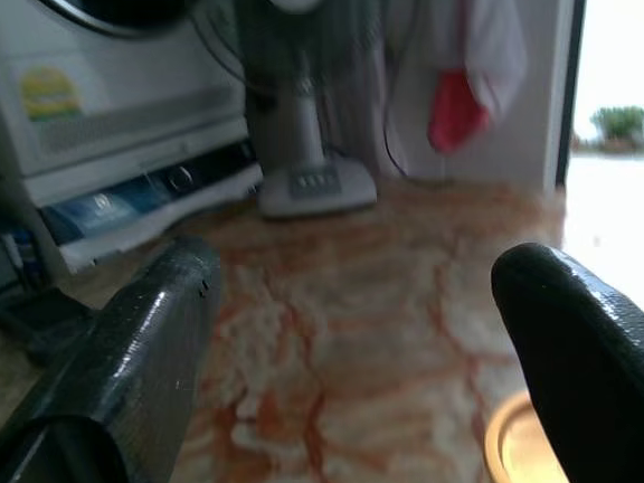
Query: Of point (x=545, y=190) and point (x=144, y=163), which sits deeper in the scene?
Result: point (x=144, y=163)
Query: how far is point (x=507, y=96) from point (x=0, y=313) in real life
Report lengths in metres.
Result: 0.938 metres
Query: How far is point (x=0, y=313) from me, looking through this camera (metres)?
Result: 0.612 metres
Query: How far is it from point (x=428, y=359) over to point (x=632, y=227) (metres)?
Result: 0.424 metres
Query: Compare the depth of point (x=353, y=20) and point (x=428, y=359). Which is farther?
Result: point (x=353, y=20)
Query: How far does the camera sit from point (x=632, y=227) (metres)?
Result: 0.654 metres
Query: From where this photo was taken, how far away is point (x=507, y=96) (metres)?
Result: 0.897 metres
